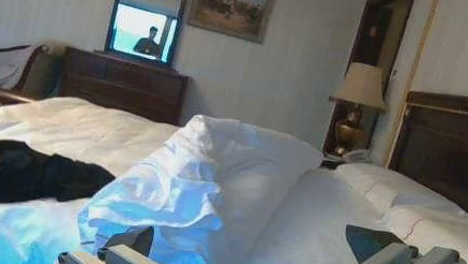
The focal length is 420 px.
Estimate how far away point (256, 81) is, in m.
4.448
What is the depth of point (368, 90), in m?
3.082
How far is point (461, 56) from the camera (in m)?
2.390
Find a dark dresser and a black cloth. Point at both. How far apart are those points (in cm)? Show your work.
Dark dresser: at (144, 89), depth: about 396.4 cm
Black cloth: at (8, 172), depth: about 95.5 cm
Difference in the image plane: about 59.0 cm
Depth difference = 396.4 - 95.5 = 300.9 cm
Distance = sqrt(difference in the image plane^2 + depth difference^2) = sqrt(59.0^2 + 300.9^2) = 306.6 cm
